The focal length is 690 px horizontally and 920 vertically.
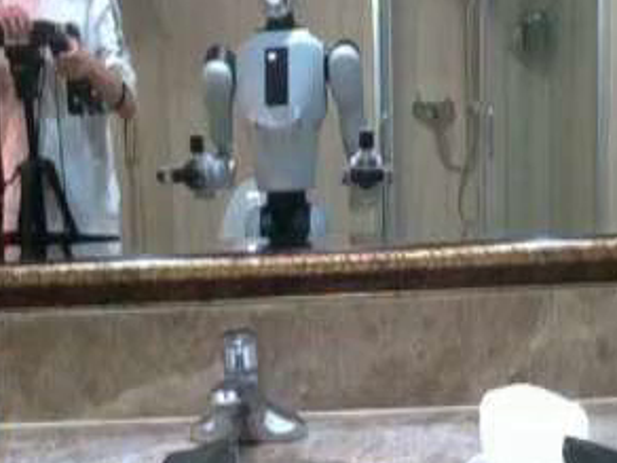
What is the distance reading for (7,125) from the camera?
6.598ft

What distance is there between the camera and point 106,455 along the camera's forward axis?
894 millimetres

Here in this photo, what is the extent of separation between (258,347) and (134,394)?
7.27 inches

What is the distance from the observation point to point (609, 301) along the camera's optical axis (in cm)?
93.9

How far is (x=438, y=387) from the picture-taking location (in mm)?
970

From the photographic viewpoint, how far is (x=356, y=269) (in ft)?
3.127

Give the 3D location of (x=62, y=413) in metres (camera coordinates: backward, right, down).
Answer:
(-1.003, -0.348, 0.193)

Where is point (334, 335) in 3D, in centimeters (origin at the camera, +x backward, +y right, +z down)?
(-97.0, 3.8, 10.9)

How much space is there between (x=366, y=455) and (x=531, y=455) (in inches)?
9.02

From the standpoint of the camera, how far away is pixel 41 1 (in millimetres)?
2024

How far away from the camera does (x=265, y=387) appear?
987 millimetres

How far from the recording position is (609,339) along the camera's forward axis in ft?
3.101

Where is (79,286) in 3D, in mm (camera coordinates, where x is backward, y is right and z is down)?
(-962, -312, 56)

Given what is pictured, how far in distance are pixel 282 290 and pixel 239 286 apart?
0.059 metres

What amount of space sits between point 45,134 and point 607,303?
5.277 ft

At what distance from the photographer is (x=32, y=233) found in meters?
2.005

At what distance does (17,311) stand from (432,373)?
586 mm

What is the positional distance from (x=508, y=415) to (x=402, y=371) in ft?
0.803
